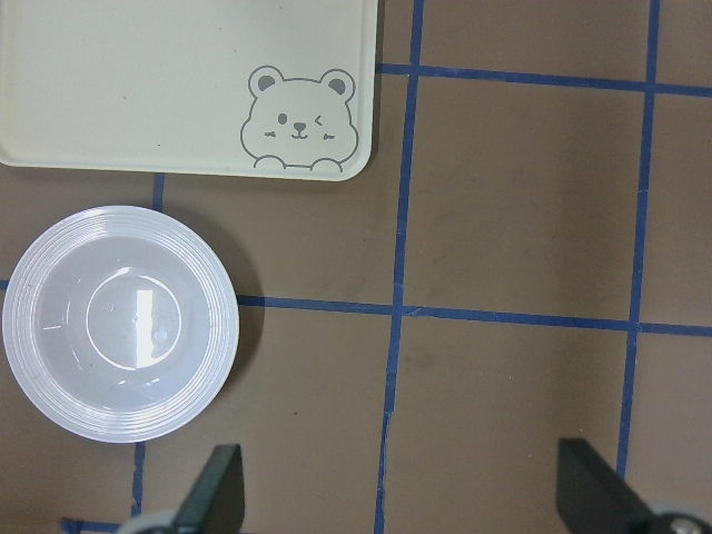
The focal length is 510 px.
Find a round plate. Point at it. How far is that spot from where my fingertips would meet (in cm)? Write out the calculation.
Where the fingertips would meet: pixel (397, 456), depth ≈ 16.0 cm
Round plate: pixel (119, 312), depth ≈ 51.1 cm
Ahead = object depth - fingertip depth = 51.1 - 16.0 = 35.1 cm
Right of the fingertips ≈ -25.2 cm
Down from the fingertips ≈ -1.2 cm
Total distance = √(ahead² + right² + down²) = √(35.1² + (-25.2)² + (-1.2)²) = 43.2 cm
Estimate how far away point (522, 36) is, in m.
0.514
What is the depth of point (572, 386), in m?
0.521
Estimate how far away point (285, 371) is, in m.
0.518
